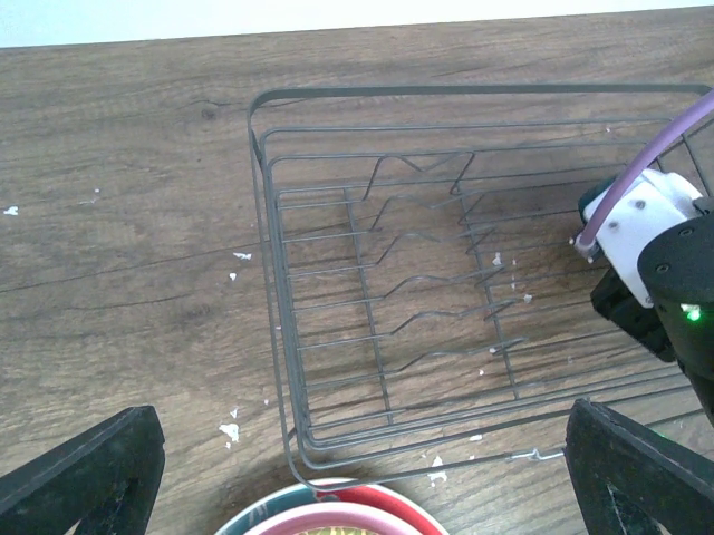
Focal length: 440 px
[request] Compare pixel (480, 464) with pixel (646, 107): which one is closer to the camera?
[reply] pixel (480, 464)
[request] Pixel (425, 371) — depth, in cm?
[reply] 36.9
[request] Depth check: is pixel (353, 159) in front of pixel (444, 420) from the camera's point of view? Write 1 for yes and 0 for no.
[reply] 0
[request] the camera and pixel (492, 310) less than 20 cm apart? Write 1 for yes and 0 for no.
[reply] 0
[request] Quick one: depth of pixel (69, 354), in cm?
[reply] 32.2
